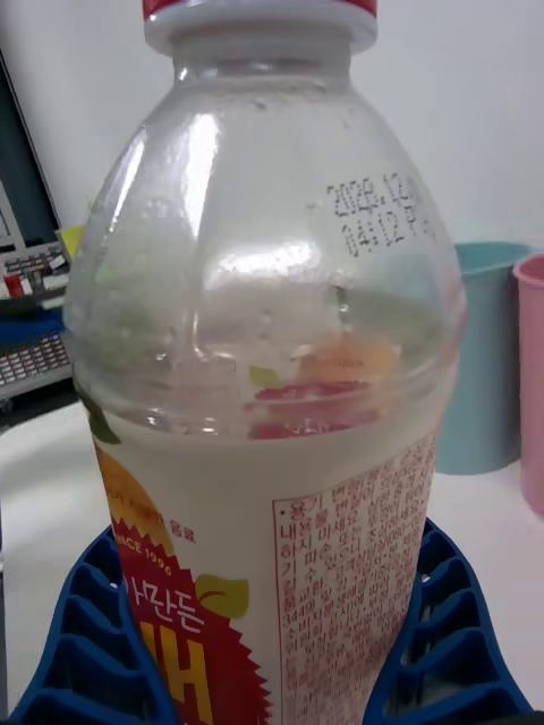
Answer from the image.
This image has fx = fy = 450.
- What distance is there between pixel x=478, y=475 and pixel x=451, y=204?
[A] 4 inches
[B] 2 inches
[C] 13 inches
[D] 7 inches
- C
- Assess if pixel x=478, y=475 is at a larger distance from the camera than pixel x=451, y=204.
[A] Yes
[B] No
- B
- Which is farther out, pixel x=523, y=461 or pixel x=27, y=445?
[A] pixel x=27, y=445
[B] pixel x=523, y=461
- A
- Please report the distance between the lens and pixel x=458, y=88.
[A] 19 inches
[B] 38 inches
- A
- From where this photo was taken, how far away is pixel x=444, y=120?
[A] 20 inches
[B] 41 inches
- A
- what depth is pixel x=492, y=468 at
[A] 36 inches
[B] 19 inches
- B
